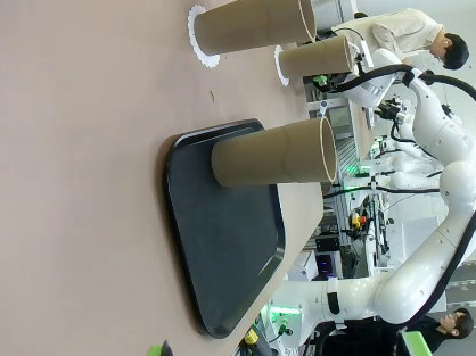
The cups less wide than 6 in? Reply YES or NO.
YES

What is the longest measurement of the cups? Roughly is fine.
roughly 7 in

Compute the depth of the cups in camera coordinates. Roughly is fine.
roughly 20 in

